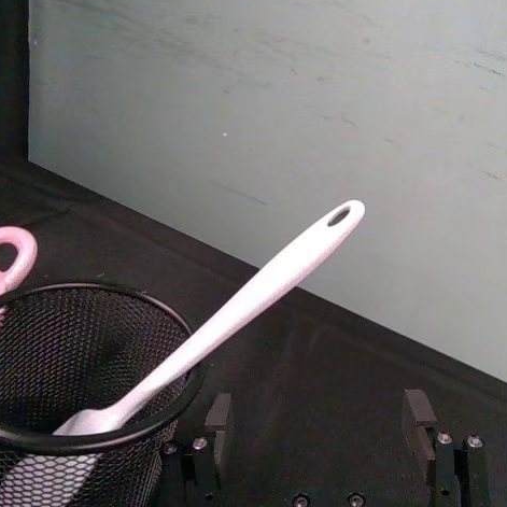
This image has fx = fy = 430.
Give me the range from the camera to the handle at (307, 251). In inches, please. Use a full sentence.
The handle at (307, 251) sits 6 in from the camera.
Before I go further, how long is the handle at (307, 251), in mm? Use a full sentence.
The length of the handle at (307, 251) is about 128 mm.
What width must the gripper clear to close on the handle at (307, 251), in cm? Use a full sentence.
The real-world width of the handle at (307, 251) is close to 1 cm.
